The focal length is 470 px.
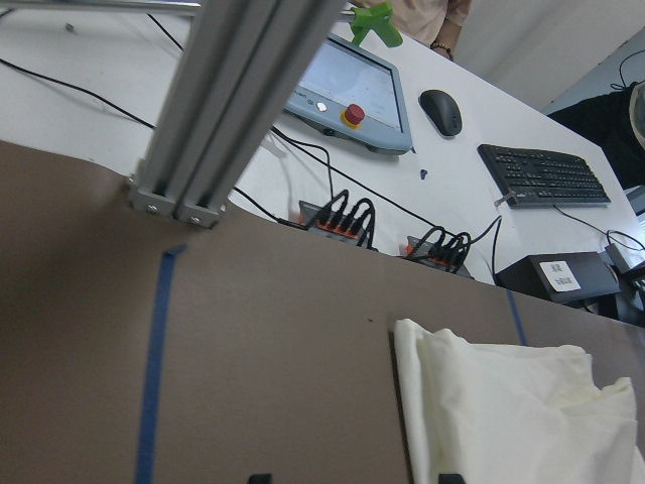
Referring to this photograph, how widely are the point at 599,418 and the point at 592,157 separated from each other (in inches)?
41.76

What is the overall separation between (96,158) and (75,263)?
20.9 cm

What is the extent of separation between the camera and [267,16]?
0.249 metres

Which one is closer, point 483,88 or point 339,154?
point 339,154

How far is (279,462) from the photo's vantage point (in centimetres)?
32.2

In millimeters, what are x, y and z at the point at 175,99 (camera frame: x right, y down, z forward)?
(-89, -88, 282)

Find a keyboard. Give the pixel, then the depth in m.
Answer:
(544, 176), 1.014 m

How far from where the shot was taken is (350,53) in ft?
2.640

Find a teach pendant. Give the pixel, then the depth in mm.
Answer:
(353, 96), 742 mm

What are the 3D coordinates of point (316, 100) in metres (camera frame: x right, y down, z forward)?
(-0.009, -0.210, 0.682)

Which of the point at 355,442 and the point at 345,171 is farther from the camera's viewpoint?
the point at 345,171

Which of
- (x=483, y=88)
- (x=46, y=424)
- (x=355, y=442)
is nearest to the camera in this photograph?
(x=46, y=424)

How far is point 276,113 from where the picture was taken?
0.295 m

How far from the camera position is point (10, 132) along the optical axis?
450mm

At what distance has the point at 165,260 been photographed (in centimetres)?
35.1

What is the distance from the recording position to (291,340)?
1.230 ft

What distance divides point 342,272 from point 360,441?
0.485 feet

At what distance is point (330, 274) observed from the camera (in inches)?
16.99

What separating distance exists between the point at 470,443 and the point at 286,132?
1.517 ft

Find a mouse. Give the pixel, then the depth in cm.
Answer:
(440,112), 90.4 cm

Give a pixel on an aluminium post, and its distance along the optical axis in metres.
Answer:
[233, 112], 0.290 metres
